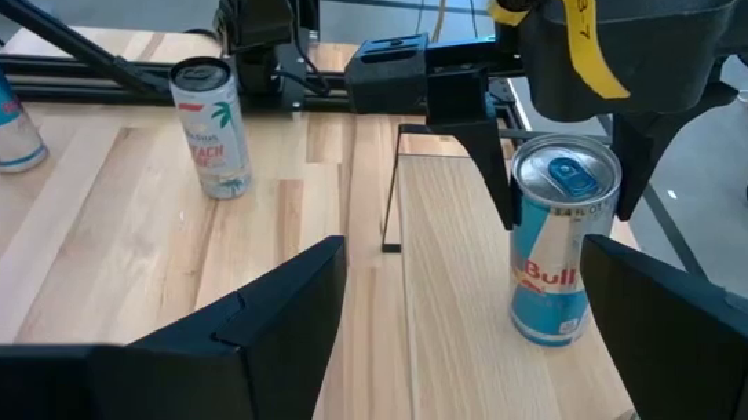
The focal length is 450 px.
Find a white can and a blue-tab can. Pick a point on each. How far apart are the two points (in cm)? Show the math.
White can: pixel (203, 77), depth ≈ 41.8 cm
Blue-tab can: pixel (566, 167), depth ≈ 22.0 cm
Gap in the image plane ≈ 29.2 cm
Depth gap = 41.8 - 22.0 = 19.8 cm
Total distance = √(gap in the image plane² + depth gap²) = √(29.2² + 19.8²) = 35.3 cm
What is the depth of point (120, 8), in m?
2.183
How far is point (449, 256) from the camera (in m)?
0.332
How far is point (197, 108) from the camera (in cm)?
41.5
